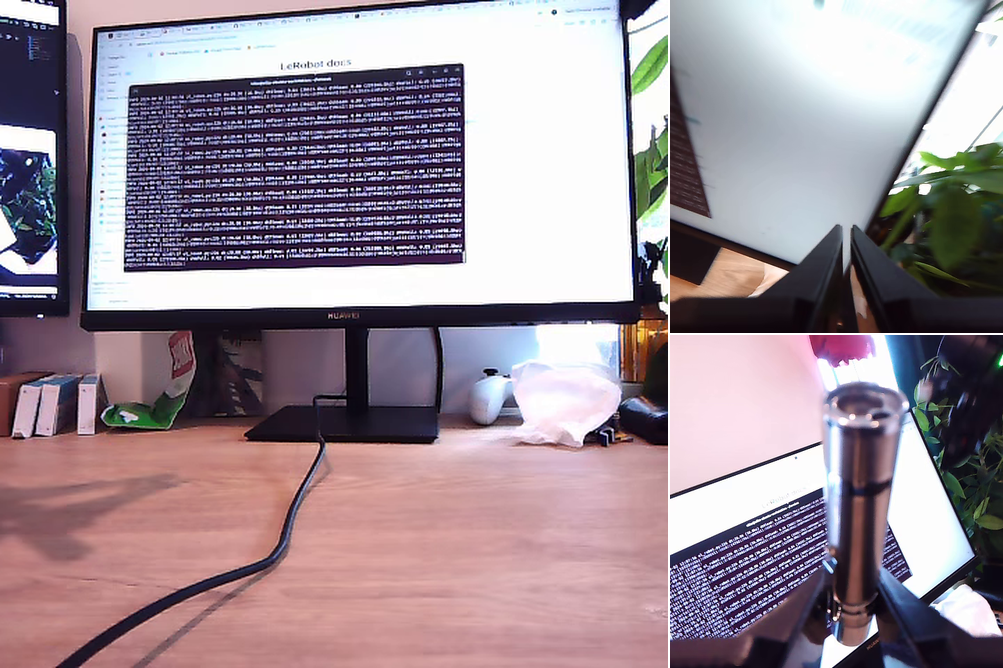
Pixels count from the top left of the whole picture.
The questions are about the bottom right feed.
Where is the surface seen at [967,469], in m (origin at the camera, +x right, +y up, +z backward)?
(0.308, 0.077, -0.752)

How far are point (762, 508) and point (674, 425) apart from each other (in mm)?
162

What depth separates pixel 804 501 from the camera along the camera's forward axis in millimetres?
482

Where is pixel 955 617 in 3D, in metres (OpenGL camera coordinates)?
(0.225, -0.219, -0.597)

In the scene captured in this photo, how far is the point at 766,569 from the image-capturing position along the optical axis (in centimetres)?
44.4

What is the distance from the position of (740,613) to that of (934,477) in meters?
0.410

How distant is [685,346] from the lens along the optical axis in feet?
1.528

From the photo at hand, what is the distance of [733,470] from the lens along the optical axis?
0.456 m

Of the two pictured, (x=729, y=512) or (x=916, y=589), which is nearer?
(x=729, y=512)

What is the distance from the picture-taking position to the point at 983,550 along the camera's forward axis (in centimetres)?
71.6

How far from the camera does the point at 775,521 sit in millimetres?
459

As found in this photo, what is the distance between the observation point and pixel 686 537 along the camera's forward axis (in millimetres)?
405

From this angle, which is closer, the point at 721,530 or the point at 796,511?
the point at 721,530

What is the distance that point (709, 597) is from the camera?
40.7 centimetres

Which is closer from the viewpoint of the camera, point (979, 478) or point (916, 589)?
point (916, 589)

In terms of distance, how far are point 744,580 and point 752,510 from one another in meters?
0.095

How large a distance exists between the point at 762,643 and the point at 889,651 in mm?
55

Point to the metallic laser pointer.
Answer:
(861, 508)
